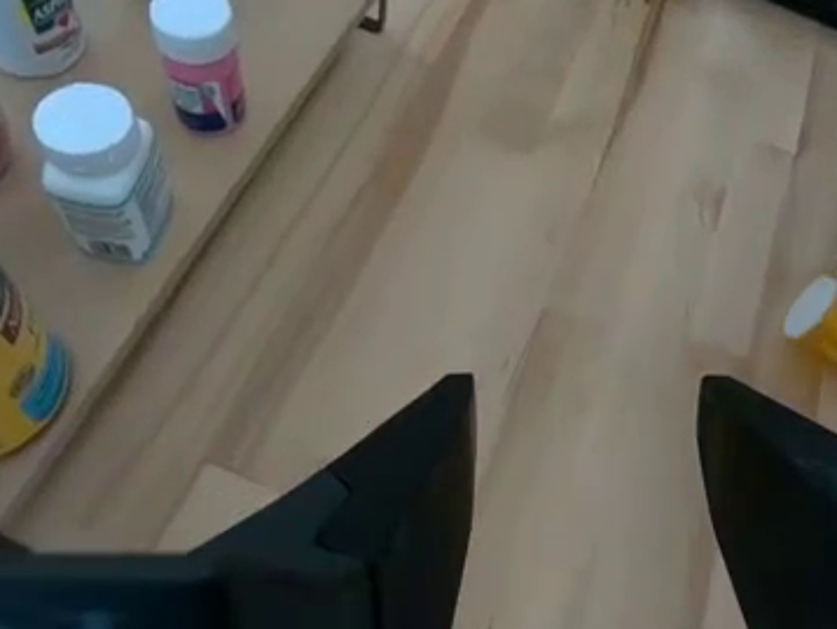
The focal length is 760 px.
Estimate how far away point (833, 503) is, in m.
0.071
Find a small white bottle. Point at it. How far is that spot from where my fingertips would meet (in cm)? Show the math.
Where the fingertips would meet: pixel (599, 417), depth ≈ 11.0 cm
Small white bottle: pixel (106, 183), depth ≈ 33.4 cm
Ahead = object depth - fingertip depth = 33.4 - 11.0 = 22.4 cm
Right of the fingertips ≈ -19.7 cm
Down from the fingertips ≈ -6.4 cm
Total distance = √(ahead² + right² + down²) = √(22.4² + (-19.7)² + (-6.4)²) = 30.5 cm
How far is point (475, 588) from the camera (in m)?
0.389
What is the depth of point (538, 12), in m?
0.604
